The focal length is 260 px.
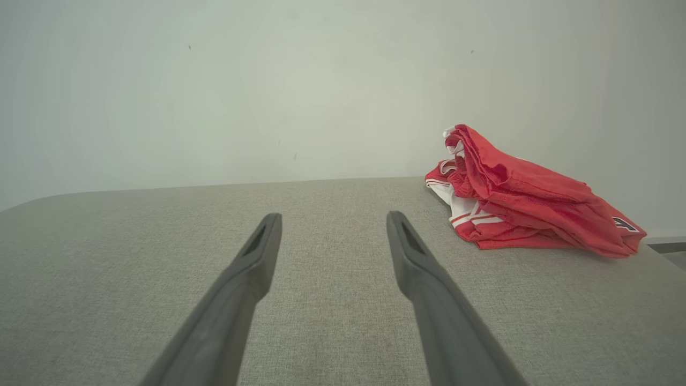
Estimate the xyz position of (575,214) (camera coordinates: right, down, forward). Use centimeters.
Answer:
(23.0, 0.2, 25.6)

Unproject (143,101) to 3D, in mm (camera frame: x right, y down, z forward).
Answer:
(-456, -254, 584)

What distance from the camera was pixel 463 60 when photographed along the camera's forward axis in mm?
528

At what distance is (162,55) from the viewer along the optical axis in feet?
1.777

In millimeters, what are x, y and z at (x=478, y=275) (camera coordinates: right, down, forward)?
(129, 59, 250)

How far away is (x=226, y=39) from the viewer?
0.525 metres

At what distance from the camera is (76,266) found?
0.276 m

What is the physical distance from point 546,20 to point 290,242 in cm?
63.8

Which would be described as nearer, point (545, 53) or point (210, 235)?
point (210, 235)

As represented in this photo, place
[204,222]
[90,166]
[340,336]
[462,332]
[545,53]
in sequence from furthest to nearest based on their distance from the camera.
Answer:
[90,166], [545,53], [204,222], [340,336], [462,332]

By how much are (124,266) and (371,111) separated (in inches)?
20.04

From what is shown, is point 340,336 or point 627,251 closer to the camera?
point 340,336

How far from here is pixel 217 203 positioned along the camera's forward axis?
0.393 metres

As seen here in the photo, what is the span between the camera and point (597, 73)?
1.716ft

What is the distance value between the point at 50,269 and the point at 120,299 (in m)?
0.123

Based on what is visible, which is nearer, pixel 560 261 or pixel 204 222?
pixel 560 261

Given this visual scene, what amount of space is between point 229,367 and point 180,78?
2.239 ft

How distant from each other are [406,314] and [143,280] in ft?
0.832

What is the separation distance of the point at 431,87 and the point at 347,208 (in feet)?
1.213

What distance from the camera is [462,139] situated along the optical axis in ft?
1.087

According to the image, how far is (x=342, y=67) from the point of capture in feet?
1.778

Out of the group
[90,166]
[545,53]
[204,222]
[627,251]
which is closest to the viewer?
[627,251]

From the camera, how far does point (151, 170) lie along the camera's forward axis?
65.9cm
